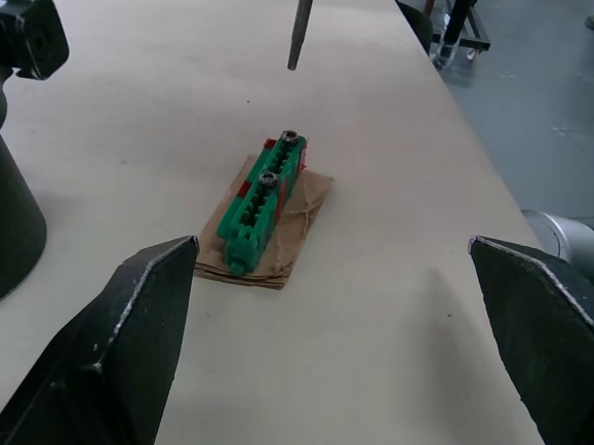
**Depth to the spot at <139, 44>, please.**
Looks like 20 cm.

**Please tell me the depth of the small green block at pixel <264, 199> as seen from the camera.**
Roughly 11 cm.

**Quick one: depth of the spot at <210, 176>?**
Approximately 14 cm.

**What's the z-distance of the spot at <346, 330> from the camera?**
Depth: 10 cm.

